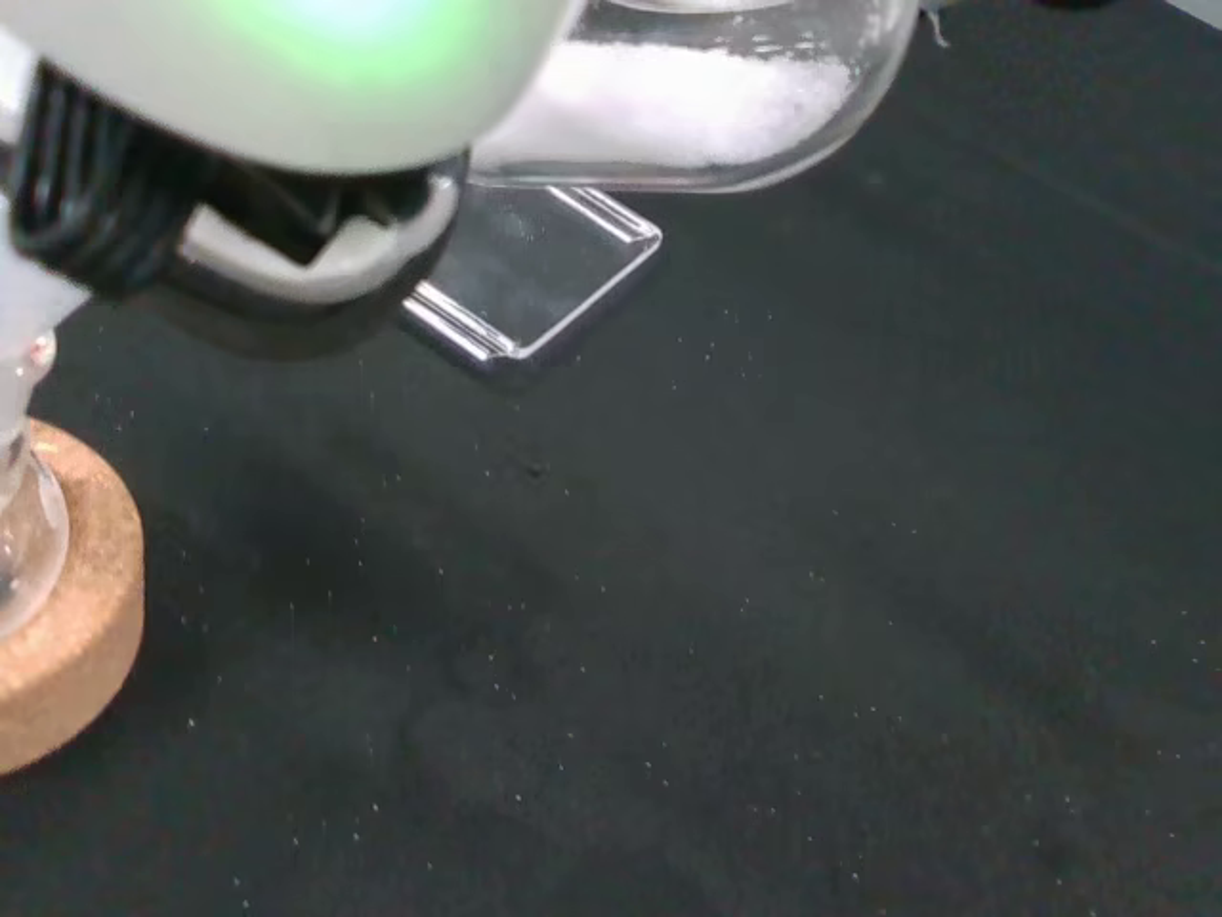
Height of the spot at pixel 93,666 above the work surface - 2.0 cm
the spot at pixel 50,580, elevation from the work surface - 3.1 cm
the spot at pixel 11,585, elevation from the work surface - 3.4 cm
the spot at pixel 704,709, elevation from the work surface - 0.0 cm
